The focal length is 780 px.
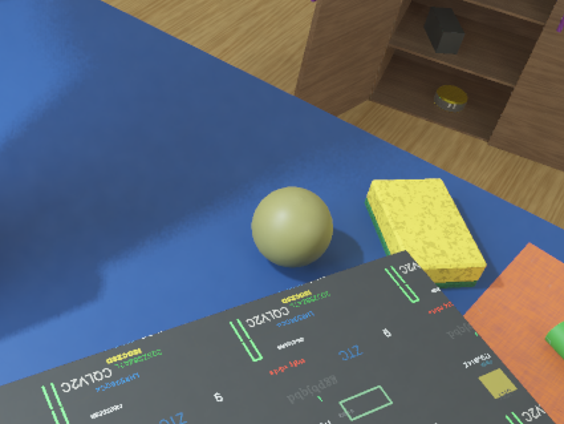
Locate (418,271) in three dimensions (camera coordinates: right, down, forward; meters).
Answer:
(0.086, 0.038, 0.511)

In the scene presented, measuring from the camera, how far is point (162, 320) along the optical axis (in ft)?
1.670

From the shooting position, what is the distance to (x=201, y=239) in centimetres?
56.7

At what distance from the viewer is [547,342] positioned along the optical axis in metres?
0.555

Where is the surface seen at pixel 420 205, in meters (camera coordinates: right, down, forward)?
(0.102, -0.005, 0.599)

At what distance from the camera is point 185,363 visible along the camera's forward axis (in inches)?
16.80

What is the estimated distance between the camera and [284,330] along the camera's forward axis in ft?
1.498

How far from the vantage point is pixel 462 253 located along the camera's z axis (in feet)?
1.874

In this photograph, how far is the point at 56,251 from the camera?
1.746 ft

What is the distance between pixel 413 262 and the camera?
0.516m

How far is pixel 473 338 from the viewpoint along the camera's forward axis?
480 mm

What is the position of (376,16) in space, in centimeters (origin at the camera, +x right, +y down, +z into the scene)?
(22.4, -47.1, 191.2)
